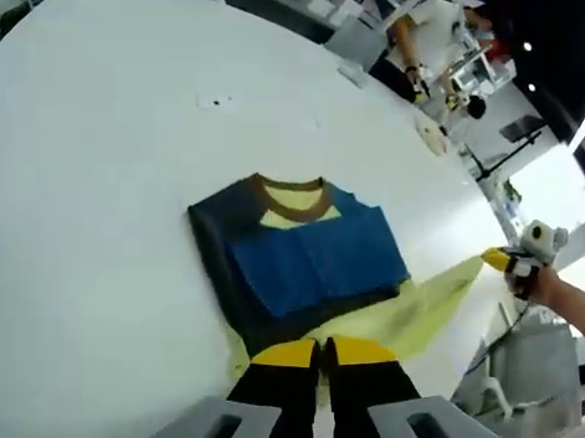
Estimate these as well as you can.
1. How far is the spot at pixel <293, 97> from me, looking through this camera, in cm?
about 52.6 cm
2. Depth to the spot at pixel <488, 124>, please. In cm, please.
about 402.7 cm
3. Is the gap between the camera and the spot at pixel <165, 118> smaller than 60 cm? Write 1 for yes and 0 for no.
1
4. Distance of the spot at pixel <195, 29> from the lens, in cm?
about 45.7 cm
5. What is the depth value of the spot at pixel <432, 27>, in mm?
about 952 mm
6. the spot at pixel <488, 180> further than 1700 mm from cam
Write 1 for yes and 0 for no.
1
